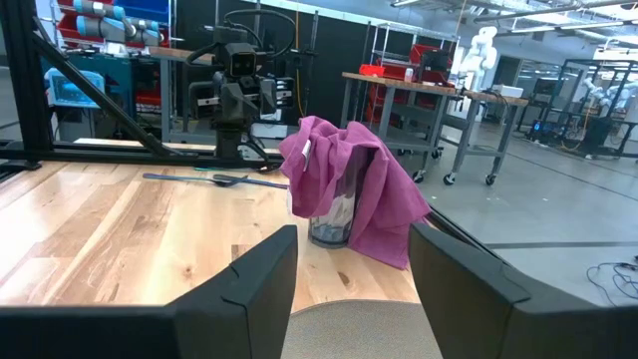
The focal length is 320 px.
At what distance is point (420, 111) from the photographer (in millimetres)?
3699

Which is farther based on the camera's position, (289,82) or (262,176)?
(262,176)

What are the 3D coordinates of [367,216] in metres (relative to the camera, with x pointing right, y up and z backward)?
(0.065, -0.049, -0.448)

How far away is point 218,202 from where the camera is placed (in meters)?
0.560

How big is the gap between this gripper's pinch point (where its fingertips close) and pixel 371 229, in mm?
374

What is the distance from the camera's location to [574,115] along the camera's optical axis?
528.2cm

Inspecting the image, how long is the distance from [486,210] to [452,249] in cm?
323.3

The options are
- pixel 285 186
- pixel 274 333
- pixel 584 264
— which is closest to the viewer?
pixel 274 333

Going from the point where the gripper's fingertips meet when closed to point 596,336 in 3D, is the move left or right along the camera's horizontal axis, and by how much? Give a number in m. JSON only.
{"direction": "right", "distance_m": 0.025}

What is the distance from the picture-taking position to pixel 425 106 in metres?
3.794

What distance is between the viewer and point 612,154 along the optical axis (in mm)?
5192

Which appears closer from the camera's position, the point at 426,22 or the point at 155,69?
the point at 155,69

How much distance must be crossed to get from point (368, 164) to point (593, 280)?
242.7cm

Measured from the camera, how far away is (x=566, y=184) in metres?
4.034

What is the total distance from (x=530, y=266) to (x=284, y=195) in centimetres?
216.1

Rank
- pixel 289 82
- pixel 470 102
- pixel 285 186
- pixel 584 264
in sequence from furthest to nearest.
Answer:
pixel 470 102, pixel 584 264, pixel 285 186, pixel 289 82

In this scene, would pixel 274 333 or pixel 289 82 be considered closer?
pixel 274 333

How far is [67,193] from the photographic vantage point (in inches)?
20.40

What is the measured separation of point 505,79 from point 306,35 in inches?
144.57

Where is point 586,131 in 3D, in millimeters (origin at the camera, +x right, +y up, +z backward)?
(4380, 837, -5244)

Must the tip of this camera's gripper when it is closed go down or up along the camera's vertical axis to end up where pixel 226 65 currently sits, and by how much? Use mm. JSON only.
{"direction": "up", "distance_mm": 227}

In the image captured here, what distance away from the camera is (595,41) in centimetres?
519.7

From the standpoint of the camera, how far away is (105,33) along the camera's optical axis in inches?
98.11

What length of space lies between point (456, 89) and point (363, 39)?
150.6cm

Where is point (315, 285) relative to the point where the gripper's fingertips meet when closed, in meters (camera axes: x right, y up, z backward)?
(-0.017, -0.106, -0.277)

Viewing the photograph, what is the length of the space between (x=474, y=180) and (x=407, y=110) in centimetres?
112.5

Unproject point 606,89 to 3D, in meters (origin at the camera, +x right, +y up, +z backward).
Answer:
(4.576, 1.483, -5.102)
